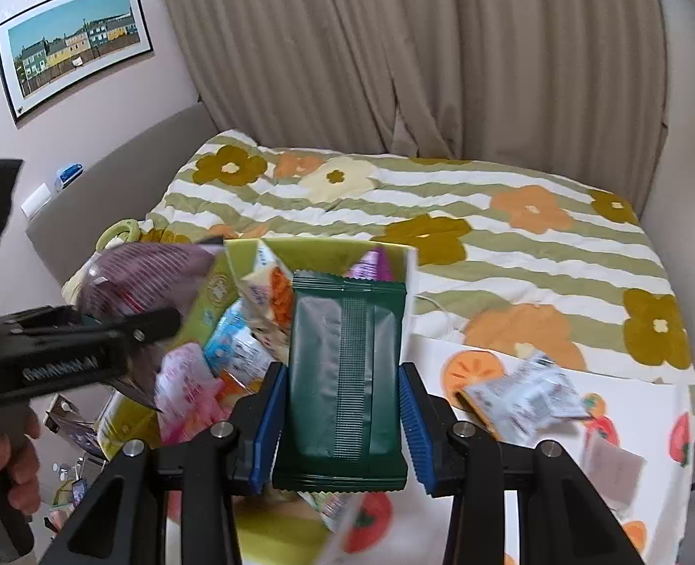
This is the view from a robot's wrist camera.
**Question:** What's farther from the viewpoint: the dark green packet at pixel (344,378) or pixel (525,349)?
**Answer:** Pixel (525,349)

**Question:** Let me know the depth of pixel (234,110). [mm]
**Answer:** 1237mm

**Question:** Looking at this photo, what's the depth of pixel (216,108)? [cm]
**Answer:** 121.2cm

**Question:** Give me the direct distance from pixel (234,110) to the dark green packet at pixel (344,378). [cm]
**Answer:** 152.5cm

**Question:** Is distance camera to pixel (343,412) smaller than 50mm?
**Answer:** No

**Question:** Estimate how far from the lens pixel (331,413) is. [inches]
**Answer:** 4.1in

